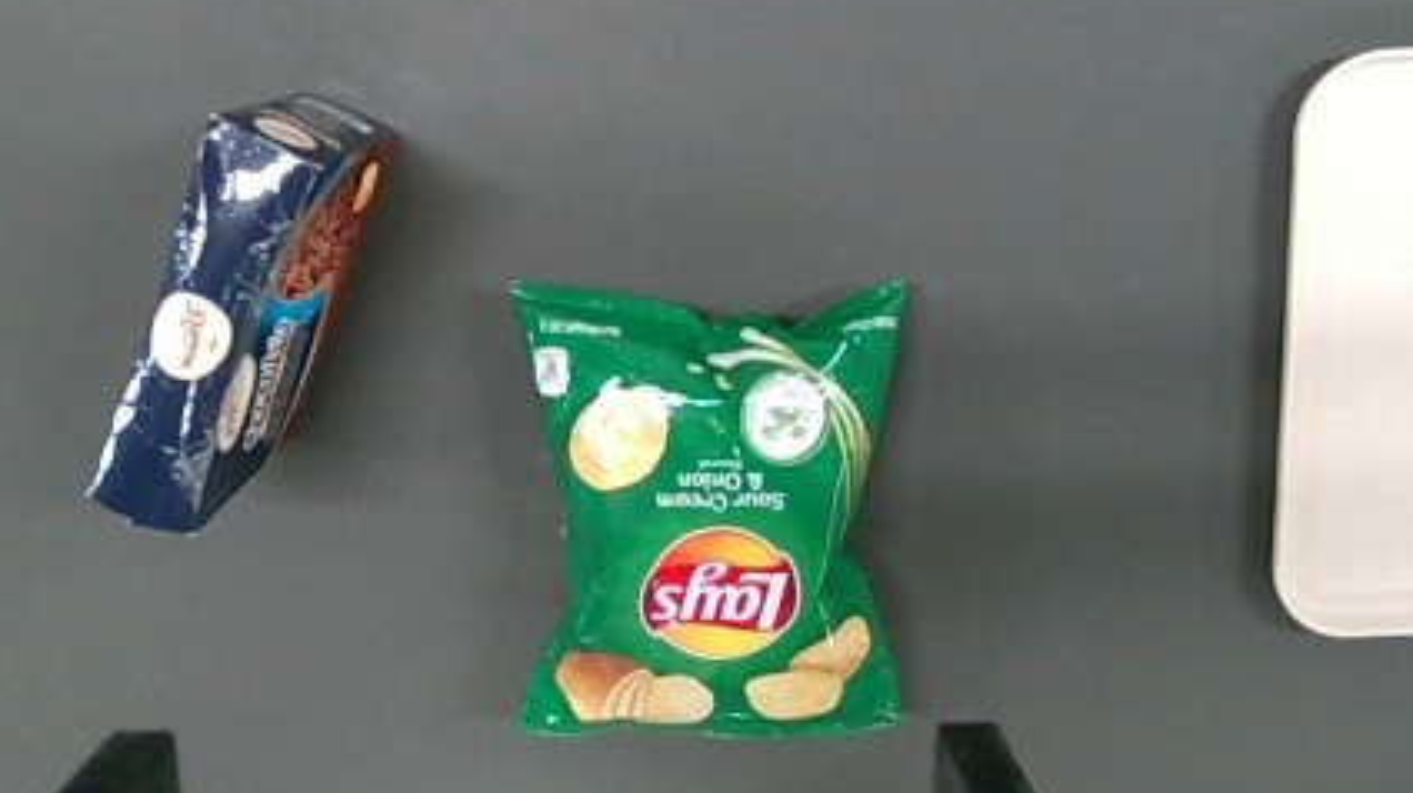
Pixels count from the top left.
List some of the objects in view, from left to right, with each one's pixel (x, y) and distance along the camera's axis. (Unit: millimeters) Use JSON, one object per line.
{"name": "dark blue snack box", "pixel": [281, 194], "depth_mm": 451}
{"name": "green chip bag", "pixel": [711, 471], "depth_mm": 518}

